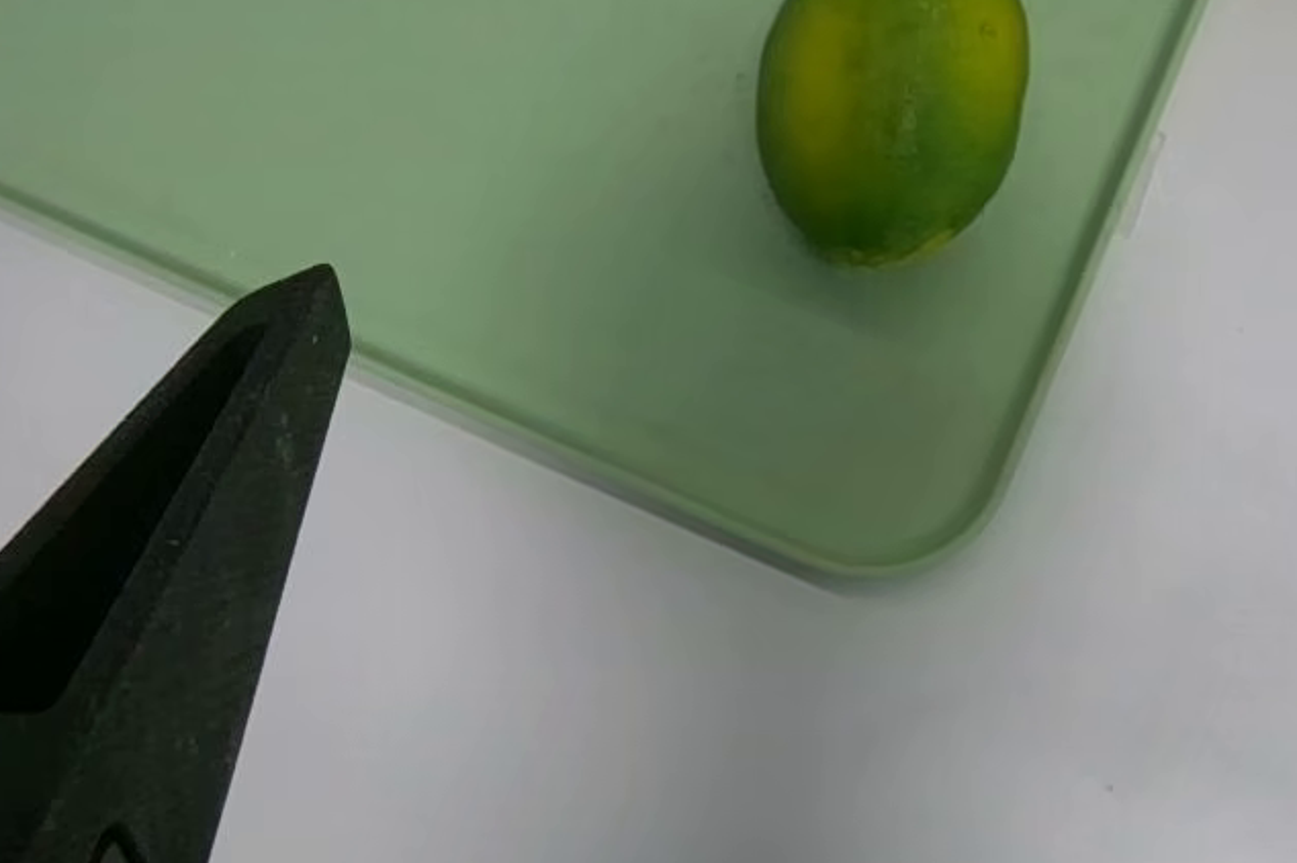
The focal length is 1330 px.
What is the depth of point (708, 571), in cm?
33.2
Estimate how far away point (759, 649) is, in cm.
32.5
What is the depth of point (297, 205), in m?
0.38
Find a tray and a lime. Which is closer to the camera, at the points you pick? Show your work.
Tray: at (332, 33), depth ≈ 39.2 cm
Lime: at (892, 91), depth ≈ 29.1 cm
Depths: 29.1 < 39.2
Answer: lime
